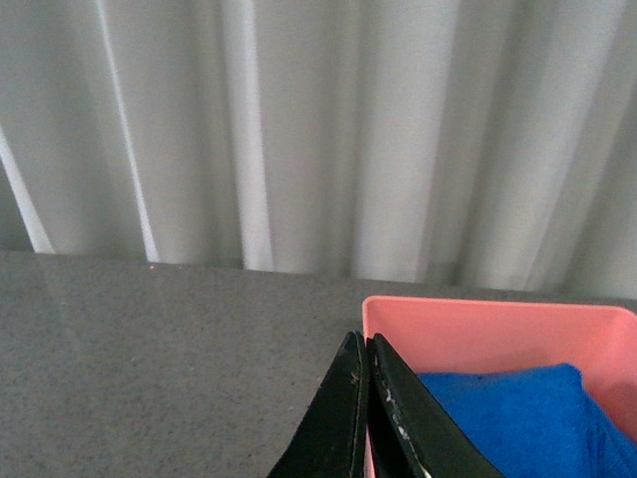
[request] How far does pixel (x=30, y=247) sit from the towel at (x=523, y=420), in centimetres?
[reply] Just about 68.6 centimetres.
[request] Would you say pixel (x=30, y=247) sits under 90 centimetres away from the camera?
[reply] yes
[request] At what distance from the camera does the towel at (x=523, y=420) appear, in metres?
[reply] I'd estimate 0.350 metres.
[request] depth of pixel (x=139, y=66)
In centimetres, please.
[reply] The depth is 49.1 centimetres.
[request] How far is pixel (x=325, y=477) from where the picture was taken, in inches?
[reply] 2.4 inches, roughly.
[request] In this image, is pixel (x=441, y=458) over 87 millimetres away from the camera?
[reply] no
